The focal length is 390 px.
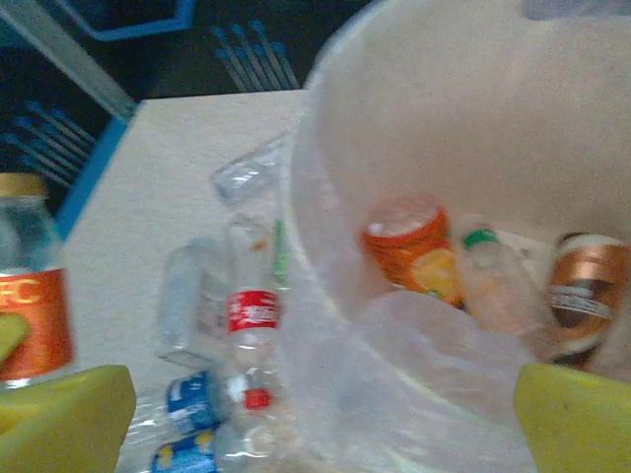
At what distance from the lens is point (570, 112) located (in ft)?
0.954

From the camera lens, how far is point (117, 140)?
33.78 inches

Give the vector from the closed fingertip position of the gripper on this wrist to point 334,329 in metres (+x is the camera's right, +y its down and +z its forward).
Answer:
(0.005, 0.000, 0.055)

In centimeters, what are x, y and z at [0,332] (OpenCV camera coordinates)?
(-21.1, 6.1, 25.5)

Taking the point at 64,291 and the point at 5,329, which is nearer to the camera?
the point at 5,329

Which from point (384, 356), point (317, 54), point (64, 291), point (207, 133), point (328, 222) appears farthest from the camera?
point (207, 133)

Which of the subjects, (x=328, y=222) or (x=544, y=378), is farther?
(x=328, y=222)

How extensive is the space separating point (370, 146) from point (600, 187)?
0.213 metres

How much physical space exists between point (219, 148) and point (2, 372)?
48.3 cm

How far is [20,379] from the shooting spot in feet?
0.877

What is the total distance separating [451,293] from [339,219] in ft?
0.466

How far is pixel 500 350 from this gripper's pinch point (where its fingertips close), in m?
0.086

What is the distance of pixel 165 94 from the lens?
788 millimetres

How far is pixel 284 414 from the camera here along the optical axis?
1.416ft

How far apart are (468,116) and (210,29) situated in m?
0.478

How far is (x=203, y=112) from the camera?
2.395ft

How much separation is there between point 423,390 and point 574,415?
0.061 metres

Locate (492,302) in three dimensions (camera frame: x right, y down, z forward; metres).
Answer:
(0.163, 0.057, 0.357)

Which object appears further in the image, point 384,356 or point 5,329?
point 5,329

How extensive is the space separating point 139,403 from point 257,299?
0.223m

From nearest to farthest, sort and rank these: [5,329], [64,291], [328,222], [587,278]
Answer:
1. [328,222]
2. [5,329]
3. [64,291]
4. [587,278]

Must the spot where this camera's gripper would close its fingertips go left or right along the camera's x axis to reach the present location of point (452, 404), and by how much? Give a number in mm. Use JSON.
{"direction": "right", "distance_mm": 42}

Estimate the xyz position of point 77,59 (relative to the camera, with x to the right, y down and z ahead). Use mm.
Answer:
(-462, -349, 736)

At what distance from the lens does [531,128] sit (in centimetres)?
31.3

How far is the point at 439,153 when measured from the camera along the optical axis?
331 mm

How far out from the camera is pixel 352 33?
0.223m

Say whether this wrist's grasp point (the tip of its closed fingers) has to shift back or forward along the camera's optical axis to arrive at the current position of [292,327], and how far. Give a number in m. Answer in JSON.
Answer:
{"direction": "forward", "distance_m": 0.064}
